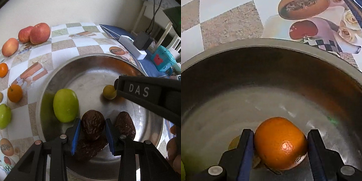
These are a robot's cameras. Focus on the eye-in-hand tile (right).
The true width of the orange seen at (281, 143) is 3.4 cm.
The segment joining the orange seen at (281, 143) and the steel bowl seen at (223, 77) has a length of 8.5 cm.
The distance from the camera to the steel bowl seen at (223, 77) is 16.3 cm.
